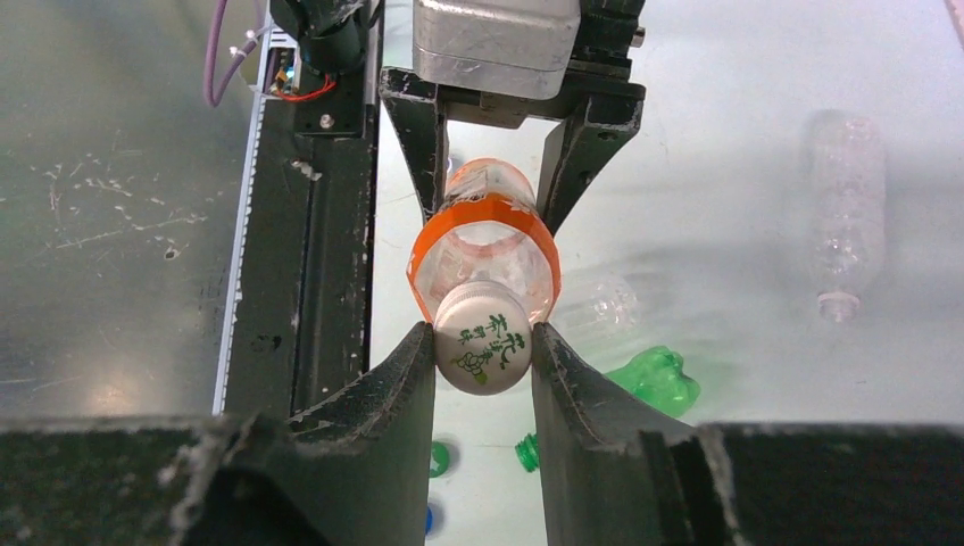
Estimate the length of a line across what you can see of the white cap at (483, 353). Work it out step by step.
Real size ≈ 3.2 cm
Edge pixels: (483, 281), (483, 394)
Size in the image = 394 − 281 = 113 px
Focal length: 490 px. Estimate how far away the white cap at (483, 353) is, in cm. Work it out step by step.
Distance = focal length × real size ÷ size in the image = 490 × 3.2 ÷ 113 = 13.9 cm
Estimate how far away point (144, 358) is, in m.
0.437
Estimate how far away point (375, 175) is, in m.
0.507
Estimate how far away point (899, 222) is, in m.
0.518
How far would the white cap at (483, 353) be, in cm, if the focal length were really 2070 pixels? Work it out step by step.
Distance = focal length × real size ÷ size in the image = 2070 × 3.2 ÷ 113 = 58.6 cm
